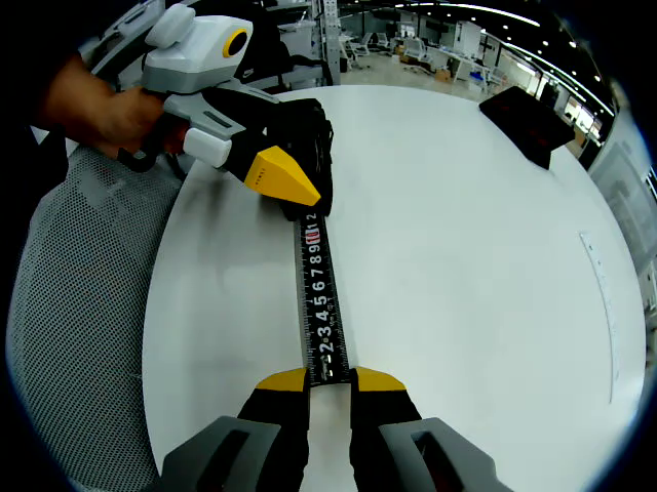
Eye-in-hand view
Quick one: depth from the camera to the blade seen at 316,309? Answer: Approx. 0.120 metres
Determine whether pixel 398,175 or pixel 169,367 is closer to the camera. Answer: Pixel 169,367
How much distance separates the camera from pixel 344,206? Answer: Approx. 0.193 metres
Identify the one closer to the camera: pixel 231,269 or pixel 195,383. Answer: Pixel 195,383
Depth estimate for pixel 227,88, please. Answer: Approx. 0.137 metres
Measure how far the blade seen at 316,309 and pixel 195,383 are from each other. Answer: Approx. 0.117 metres
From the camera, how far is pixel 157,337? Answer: Approx. 0.139 metres
